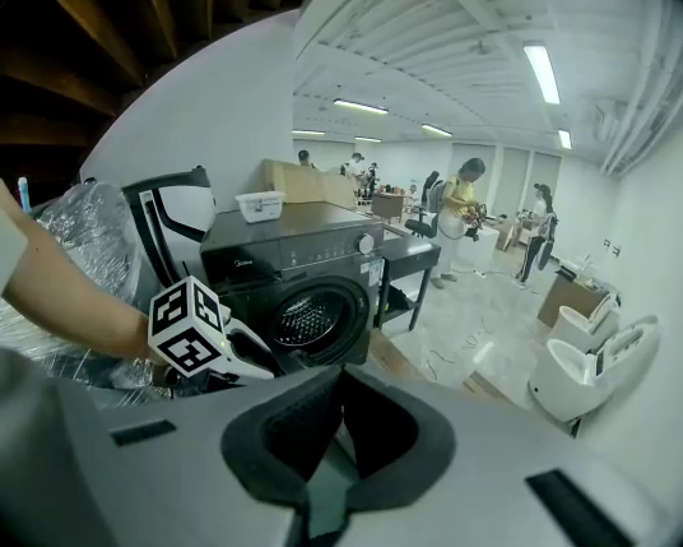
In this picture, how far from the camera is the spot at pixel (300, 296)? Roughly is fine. 60 cm
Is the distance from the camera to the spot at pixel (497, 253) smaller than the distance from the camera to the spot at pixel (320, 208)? no
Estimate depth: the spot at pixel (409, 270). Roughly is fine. 118 cm
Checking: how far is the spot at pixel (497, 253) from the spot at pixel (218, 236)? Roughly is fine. 474 cm
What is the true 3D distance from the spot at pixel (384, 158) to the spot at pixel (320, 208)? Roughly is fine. 511 cm
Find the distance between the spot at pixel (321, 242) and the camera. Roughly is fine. 55 cm
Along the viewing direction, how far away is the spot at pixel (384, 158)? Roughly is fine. 484 cm
